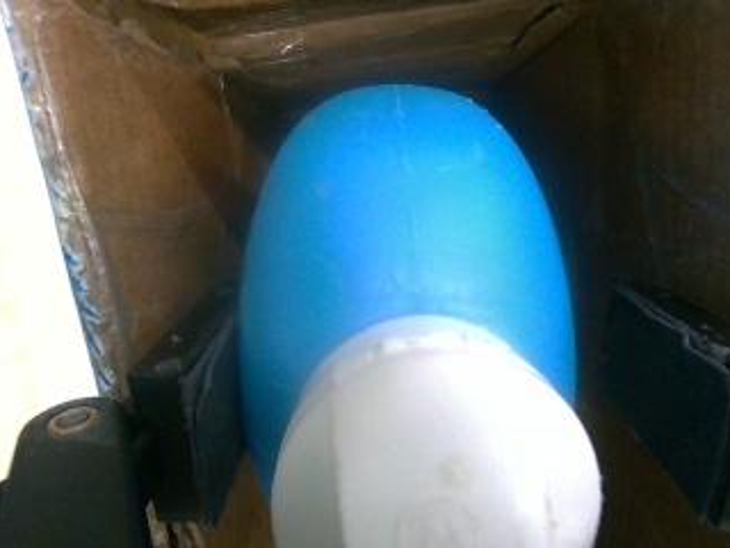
[request] Camera-to-point 169,78 range? Roughly is fine.
[reply] 10 cm or so.
[request] How far is point 678,129 located from point 185,425? Roughly is fine.
[reply] Around 10 cm.
[request] Going by depth from the camera, is point 633,129 the nearer one relative to point 30,87? True or false?
[reply] False
[request] which one closer to camera, point 213,238 or point 156,393?
[reply] Point 156,393 is closest.
